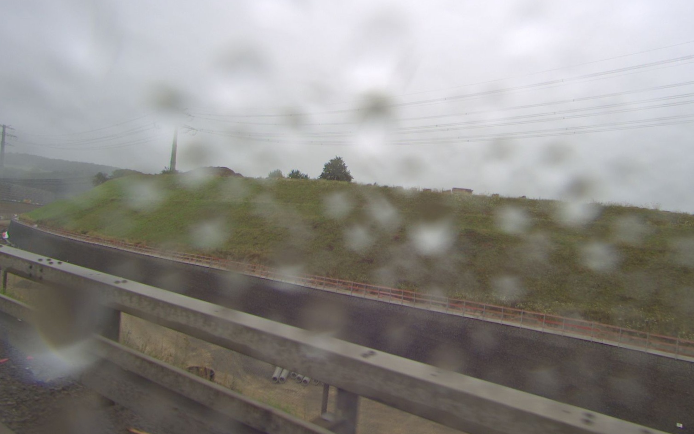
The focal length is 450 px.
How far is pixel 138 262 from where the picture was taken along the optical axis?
257ft

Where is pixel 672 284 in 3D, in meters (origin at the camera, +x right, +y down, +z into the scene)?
(28.00, 5.56, 36.66)

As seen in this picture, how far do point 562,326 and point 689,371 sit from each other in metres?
9.43

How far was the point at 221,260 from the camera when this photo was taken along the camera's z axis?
6886cm

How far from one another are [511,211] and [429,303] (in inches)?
938

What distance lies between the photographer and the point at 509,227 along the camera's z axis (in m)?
51.7

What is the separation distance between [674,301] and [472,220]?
24360 millimetres

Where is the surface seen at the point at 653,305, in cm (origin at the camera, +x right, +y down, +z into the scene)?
(2531, 699, 3515)

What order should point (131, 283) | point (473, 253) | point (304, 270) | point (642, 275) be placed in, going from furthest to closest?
point (131, 283) → point (304, 270) → point (473, 253) → point (642, 275)

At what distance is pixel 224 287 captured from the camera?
6135cm

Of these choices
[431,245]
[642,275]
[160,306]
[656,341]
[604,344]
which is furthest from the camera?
[160,306]

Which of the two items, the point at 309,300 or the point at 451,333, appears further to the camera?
the point at 309,300

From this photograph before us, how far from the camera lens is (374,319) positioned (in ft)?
148

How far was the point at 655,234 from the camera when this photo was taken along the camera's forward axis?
1687 inches

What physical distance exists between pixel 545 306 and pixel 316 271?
2766cm

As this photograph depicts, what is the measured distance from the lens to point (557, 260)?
43707mm

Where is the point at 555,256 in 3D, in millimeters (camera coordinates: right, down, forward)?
(21125, 3868, 44213)

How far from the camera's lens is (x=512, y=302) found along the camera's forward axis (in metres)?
40.0

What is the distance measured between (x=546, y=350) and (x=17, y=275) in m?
37.2

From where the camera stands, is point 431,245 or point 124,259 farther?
point 124,259

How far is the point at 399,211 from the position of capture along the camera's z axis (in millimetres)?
63926

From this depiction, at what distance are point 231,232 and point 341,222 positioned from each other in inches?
824
